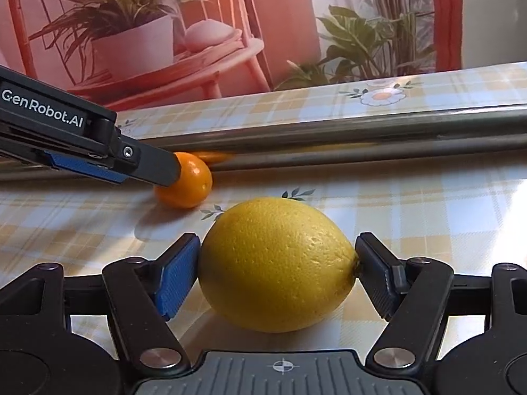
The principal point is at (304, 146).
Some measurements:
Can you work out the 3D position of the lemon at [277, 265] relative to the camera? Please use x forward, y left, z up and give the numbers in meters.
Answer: (0.120, 0.001, -0.036)
